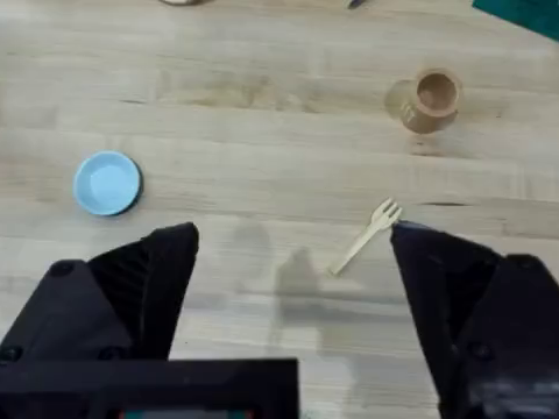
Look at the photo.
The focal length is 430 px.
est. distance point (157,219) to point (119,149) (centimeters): 10.3
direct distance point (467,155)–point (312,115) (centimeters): 19.5
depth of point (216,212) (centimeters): 51.7
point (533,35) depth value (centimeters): 52.9
